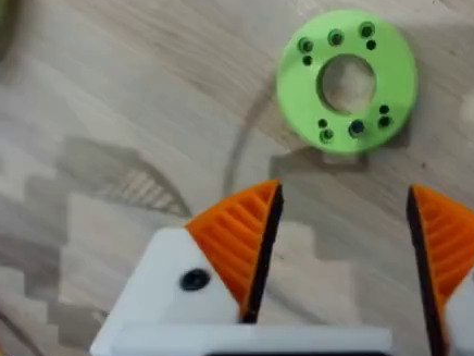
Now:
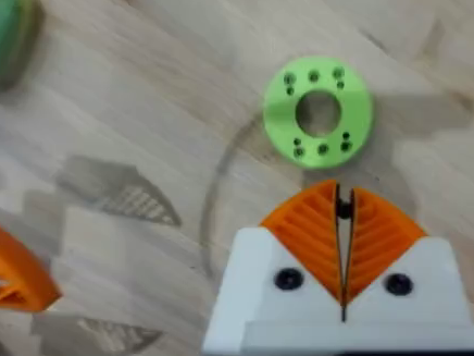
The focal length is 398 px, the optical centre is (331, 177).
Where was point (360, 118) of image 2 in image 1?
[402, 86]
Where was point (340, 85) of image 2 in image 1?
[371, 46]
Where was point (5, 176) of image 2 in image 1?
[6, 161]
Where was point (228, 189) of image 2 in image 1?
[243, 177]
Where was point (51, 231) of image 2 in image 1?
[57, 220]
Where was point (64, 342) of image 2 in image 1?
[81, 335]
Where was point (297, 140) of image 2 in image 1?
[322, 121]
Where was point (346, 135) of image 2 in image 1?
[384, 109]
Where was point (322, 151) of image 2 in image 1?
[355, 132]
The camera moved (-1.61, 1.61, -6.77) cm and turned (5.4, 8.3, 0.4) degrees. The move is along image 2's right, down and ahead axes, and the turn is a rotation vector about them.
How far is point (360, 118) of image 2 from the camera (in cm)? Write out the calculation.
In image 1: (402, 86)
Lens distortion: small
Corrected for the turn = (402, 86) rotated by (-5.4, -8.3, -0.4) degrees = (342, 126)
Parallax in x = 342 - 360 = -18 px
Pixels from centre = 342 - 331 = 11 px
Depth = (focal length × move right - pixels from centre × move ahead) / parallax = (398 × (-1.61) - 11 × (-6.77)) / (-18) = (-640.78 - (-74.47)) / (-18) = -566.31 / (-18) = 31.5 cm
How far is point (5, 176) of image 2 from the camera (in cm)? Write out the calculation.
In image 1: (6, 161)
Lens distortion: small
Corrected for the turn = (6, 161) rotated by (-5.4, -8.3, -0.4) degrees = (-104, 202)
Parallax in x = -104 - 5 = -109 px
Pixels from centre = -104 - 331 = -435 px
Depth = (focal length × move right - pixels from centre × move ahead) / parallax = (398 × (-1.61) - (-435) × (-6.77)) / (-109) = (-640.78 - 2944.95) / (-109) = -3585.73 / (-109) = 32.9 cm
